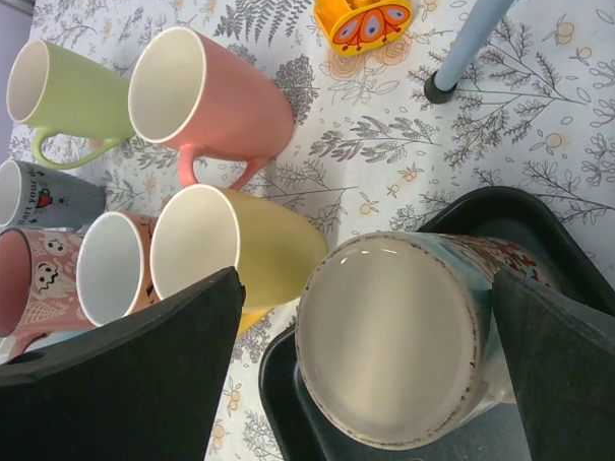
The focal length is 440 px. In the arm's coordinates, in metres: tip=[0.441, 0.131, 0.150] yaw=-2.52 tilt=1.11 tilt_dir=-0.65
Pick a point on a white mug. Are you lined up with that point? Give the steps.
White mug: at (397, 344)
Spot straight below the gripper: (375, 276)
Error right in the picture ≈ 0.007 m
Error up in the picture ≈ -0.022 m
Picture right, in the arm's axes = (cos(yaw), sin(yaw)) = (cos(-2.52), sin(-2.52)) = (-0.813, -0.582)
Picture up, in the arm's axes = (-sin(yaw), cos(yaw)) = (0.582, -0.813)
Move = error right × picture right + error up × picture up = 0.007 × (-0.813, -0.582) + (-0.022) × (0.582, -0.813) = (-0.018, 0.014) m
Goal = tip + move = (0.441, 0.131) + (-0.018, 0.014) = (0.423, 0.145) m
Distance to move = √((-0.018)² + 0.014²) = 0.023 m
Lined up (within 0.02 m)? 0.023 ≥ 0.02, so no
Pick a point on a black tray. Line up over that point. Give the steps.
Black tray: at (497, 211)
Spot straight below the gripper: (375, 276)
Error right in the picture ≈ 0.010 m
Error up in the picture ≈ 0.043 m
Picture right, in the arm's axes = (cos(yaw), sin(yaw)) = (cos(-2.52), sin(-2.52)) = (-0.813, -0.582)
Picture up, in the arm's axes = (-sin(yaw), cos(yaw)) = (0.582, -0.813)
Move = error right × picture right + error up × picture up = 0.010 × (-0.813, -0.582) + 0.043 × (0.582, -0.813) = (0.017, -0.041) m
Goal = tip + move = (0.441, 0.131) + (0.017, -0.041) = (0.458, 0.090) m
Distance to move = √(0.017² + (-0.041)²) = 0.044 m
Lined up to begin with (within 0.02 m)? 0.044 ≥ 0.02, so no
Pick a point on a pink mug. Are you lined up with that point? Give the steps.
Pink mug: at (29, 301)
Spot straight below the gripper: (375, 276)
Error right in the picture ≈ -0.311 m
Error up in the picture ≈ -0.012 m
Picture right, in the arm's axes = (cos(yaw), sin(yaw)) = (cos(-2.52), sin(-2.52)) = (-0.813, -0.582)
Picture up, in the arm's axes = (-sin(yaw), cos(yaw)) = (0.582, -0.813)
Move = error right × picture right + error up × picture up = -0.311 × (-0.813, -0.582) + (-0.012) × (0.582, -0.813) = (0.246, 0.191) m
Goal = tip + move = (0.441, 0.131) + (0.246, 0.191) = (0.687, 0.322) m
Distance to move = √(0.246² + 0.191²) = 0.311 m
Lined up (within 0.02 m)? 0.311 ≥ 0.02, so no
